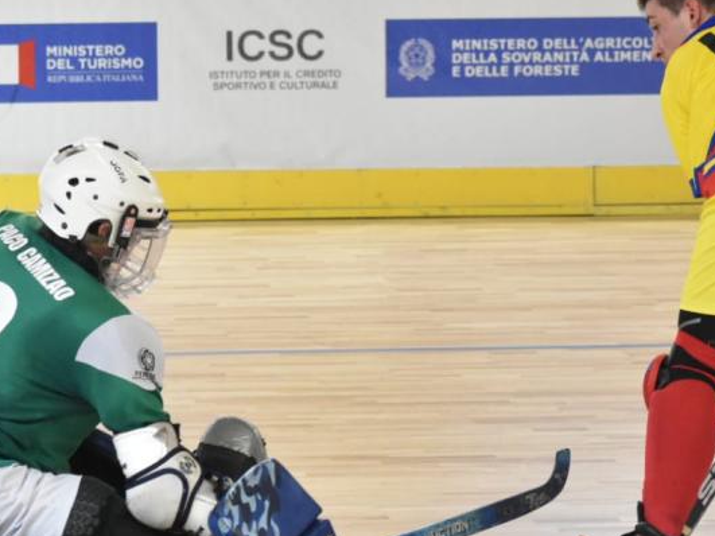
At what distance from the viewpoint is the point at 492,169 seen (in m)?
27.8

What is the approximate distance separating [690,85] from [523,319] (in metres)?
10.0

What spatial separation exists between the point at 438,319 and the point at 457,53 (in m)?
8.72

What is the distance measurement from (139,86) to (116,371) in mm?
18610

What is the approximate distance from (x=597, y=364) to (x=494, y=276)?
5.63 metres

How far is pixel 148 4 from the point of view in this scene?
89.0ft

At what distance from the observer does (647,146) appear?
27905mm

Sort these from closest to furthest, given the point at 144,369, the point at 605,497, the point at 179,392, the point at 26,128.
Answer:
1. the point at 144,369
2. the point at 605,497
3. the point at 179,392
4. the point at 26,128

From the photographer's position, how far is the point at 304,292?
20.8 metres

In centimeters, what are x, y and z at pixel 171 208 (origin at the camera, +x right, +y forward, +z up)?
(-123, 2696, 40)

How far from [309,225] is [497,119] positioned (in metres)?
1.52

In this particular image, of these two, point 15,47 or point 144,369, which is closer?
point 144,369

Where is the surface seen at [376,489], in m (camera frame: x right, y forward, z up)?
(0.05, 11.82, -0.64)

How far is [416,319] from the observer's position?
18.9 metres

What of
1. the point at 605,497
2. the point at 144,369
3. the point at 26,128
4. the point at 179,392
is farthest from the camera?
the point at 26,128

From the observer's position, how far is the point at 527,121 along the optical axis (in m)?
27.6

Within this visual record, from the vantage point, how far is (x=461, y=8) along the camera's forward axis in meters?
27.5

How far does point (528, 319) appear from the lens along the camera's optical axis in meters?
18.9

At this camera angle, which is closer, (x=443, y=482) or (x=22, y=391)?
(x=22, y=391)

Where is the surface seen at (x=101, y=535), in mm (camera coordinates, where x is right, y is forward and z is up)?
(-550, 8721, -575)

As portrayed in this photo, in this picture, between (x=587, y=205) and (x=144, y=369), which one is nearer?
(x=144, y=369)

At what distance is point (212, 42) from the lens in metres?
27.2

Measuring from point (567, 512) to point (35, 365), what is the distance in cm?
271
